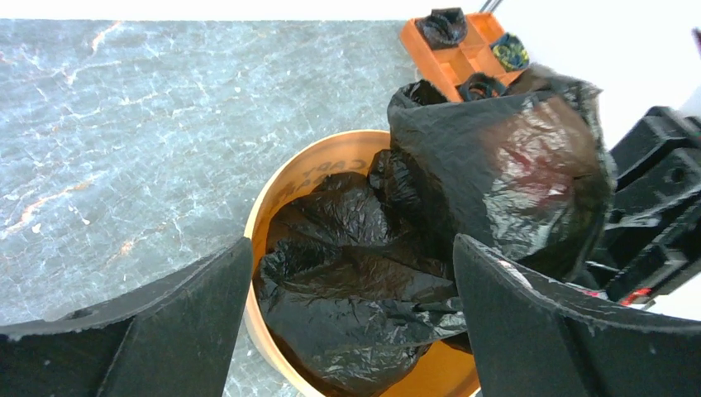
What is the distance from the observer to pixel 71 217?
43.0 cm

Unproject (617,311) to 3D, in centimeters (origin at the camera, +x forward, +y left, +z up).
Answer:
(7.3, -5.4, -2.3)

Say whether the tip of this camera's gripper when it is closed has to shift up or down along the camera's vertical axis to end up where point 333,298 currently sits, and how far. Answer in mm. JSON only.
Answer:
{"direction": "down", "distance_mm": 44}

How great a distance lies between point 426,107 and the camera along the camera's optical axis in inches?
8.16

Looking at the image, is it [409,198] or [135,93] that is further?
[135,93]

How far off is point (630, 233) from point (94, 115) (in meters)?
0.60

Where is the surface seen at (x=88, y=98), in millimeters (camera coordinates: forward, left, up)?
(491, 373, 141)

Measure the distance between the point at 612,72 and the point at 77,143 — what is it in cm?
92.8

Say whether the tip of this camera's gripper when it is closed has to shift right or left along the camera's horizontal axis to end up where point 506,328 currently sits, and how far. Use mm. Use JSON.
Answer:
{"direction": "right", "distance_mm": 43}

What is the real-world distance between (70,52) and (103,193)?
0.23 meters

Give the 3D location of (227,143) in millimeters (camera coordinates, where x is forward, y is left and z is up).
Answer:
(537, 194, 84)

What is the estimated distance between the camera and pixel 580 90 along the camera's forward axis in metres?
0.17

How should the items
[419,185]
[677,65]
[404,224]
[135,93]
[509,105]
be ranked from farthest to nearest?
[677,65]
[135,93]
[404,224]
[419,185]
[509,105]

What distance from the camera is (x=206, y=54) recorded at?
584 mm

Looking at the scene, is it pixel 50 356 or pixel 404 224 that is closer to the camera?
pixel 50 356

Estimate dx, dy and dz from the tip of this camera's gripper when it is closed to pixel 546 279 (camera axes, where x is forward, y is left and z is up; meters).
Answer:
(-0.052, -0.054, -0.003)

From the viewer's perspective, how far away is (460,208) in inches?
7.27

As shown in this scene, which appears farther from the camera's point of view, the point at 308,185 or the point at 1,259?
the point at 1,259

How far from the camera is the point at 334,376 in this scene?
0.22m

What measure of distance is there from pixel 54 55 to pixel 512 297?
2.158 ft

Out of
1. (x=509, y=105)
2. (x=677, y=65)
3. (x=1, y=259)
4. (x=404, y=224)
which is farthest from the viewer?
(x=677, y=65)

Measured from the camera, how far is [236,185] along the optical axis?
0.52 m

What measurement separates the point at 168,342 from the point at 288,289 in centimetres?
16.3

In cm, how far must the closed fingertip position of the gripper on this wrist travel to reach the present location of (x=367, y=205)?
10.8

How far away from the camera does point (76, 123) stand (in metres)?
0.47

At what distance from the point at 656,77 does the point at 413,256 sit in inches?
28.00

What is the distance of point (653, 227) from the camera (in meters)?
0.18
